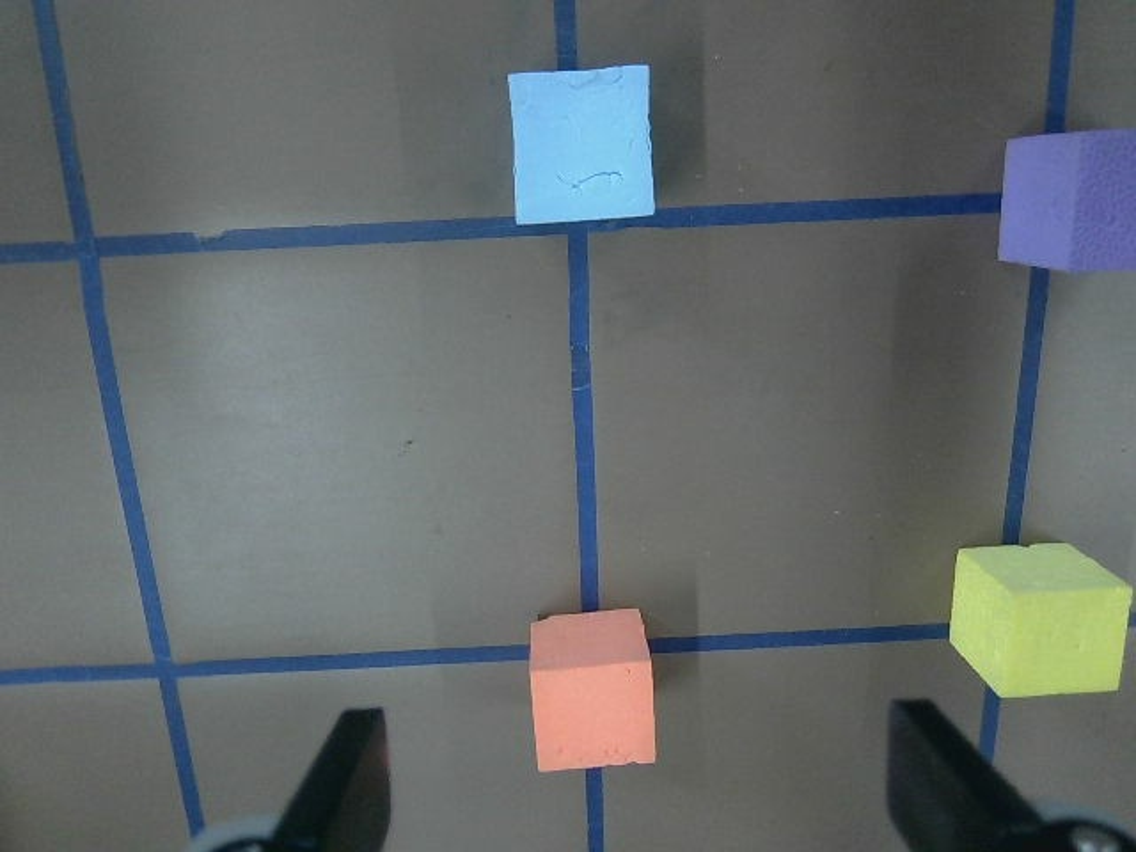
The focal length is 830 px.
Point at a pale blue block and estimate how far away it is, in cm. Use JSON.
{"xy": [581, 128], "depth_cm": 34.3}
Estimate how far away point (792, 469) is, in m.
0.45
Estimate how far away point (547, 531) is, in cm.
45.4
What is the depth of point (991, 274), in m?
0.42
